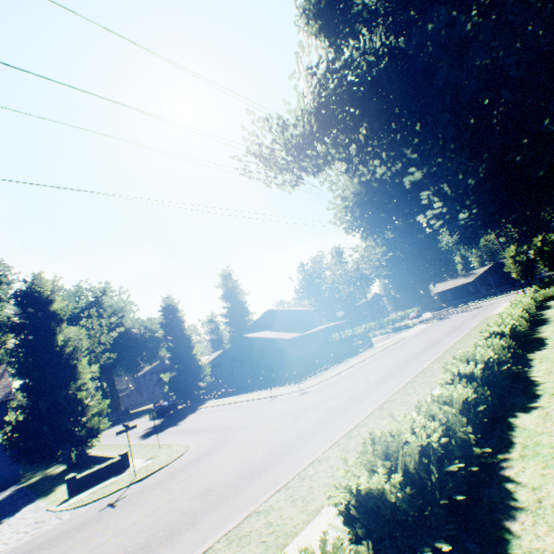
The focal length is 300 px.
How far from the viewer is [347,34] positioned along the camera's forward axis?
31.2 ft

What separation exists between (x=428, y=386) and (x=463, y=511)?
885 centimetres

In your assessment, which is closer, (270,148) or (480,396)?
(480,396)

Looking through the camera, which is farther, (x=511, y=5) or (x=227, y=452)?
(x=227, y=452)

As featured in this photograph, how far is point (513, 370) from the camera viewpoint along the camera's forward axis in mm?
11779

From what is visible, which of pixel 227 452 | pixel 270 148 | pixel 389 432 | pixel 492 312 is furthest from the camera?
pixel 492 312

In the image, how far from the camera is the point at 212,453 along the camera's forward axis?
563 inches

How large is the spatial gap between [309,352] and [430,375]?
101 ft

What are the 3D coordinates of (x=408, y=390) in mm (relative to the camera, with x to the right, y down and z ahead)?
(6142, 5337, 13897)

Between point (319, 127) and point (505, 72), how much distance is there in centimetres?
581

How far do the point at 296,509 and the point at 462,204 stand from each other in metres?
10.6

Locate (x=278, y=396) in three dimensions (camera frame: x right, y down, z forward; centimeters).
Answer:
(10, 995, 2459)

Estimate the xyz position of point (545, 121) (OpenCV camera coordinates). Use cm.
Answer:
(638, -370, 720)

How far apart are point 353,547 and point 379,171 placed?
46.5 ft

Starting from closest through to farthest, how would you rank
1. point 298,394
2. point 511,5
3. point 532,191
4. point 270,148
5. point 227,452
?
point 511,5 < point 532,191 < point 270,148 < point 227,452 < point 298,394

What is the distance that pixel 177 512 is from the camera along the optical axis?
9175mm

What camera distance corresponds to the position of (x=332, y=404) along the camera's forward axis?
16.2 m

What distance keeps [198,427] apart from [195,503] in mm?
13991

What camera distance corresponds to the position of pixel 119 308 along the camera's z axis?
226 ft

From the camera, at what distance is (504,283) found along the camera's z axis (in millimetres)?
68127

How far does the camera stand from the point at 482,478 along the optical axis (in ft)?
19.0

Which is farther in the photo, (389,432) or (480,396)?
(480,396)

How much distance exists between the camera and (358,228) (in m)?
16.1
